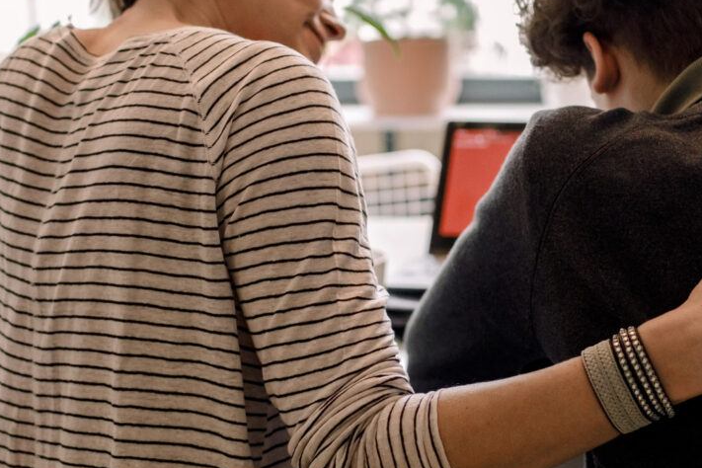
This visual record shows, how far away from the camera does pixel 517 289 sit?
1.00 meters

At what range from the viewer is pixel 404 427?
2.81 feet

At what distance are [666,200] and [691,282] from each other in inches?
2.5

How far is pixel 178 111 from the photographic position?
3.14 ft

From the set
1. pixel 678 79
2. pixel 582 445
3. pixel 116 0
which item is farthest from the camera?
pixel 116 0

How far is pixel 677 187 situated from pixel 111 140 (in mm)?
441

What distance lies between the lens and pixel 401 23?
3527 millimetres

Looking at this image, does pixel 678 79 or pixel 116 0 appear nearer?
pixel 678 79

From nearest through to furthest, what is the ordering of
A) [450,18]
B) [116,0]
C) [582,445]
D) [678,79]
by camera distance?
[582,445], [678,79], [116,0], [450,18]

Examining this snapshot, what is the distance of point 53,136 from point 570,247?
1.49ft

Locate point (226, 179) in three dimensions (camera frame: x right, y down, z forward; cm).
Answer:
(-9, -4, 93)

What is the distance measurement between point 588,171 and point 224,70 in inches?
11.6

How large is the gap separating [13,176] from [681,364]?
0.59 meters

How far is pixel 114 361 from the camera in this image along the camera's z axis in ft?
3.15

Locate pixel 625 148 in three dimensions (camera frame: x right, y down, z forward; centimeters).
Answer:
(21, -6, 89)

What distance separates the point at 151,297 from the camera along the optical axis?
37.6 inches

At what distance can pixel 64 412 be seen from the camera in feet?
3.25

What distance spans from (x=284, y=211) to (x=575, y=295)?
23 centimetres

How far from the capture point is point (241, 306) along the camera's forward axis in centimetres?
95

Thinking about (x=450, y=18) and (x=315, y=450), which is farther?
(x=450, y=18)

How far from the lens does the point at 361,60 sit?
345cm

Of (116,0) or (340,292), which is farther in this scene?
(116,0)

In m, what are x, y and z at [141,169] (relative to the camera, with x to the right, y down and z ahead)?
(-0.16, -0.05, 0.96)
